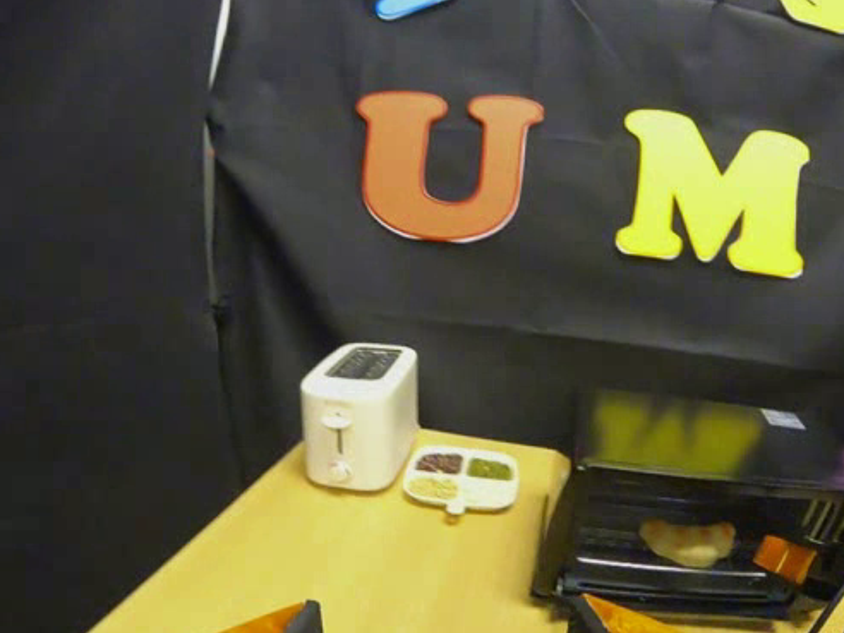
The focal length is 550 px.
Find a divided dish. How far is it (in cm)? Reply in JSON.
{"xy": [464, 477], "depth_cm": 76.9}
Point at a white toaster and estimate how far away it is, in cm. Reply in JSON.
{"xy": [359, 414], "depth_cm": 67.0}
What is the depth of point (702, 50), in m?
0.769
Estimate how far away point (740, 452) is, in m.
0.499
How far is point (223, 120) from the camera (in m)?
0.818
